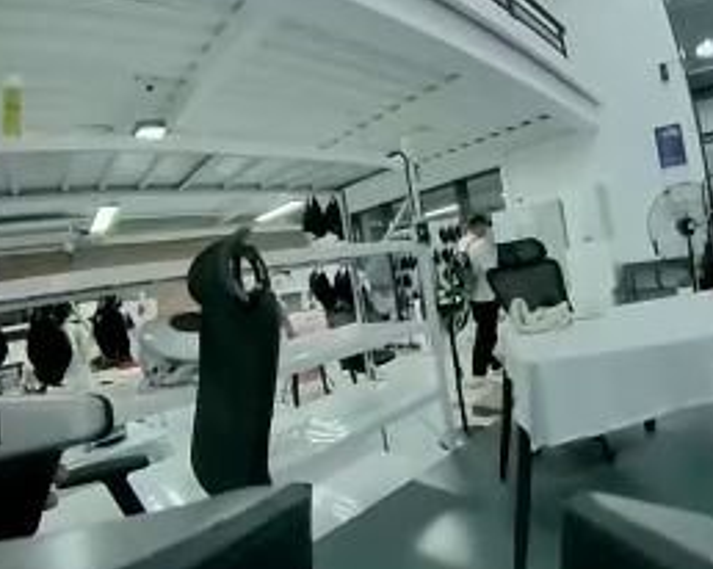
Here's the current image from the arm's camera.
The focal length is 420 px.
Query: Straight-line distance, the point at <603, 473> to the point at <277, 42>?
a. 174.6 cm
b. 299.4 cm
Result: b
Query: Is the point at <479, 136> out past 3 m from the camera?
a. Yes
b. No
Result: a
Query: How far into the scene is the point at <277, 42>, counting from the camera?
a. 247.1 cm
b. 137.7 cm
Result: a
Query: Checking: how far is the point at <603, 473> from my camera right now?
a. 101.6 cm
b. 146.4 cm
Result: b
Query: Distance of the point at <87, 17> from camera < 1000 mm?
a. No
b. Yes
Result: a
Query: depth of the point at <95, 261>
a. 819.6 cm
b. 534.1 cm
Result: b
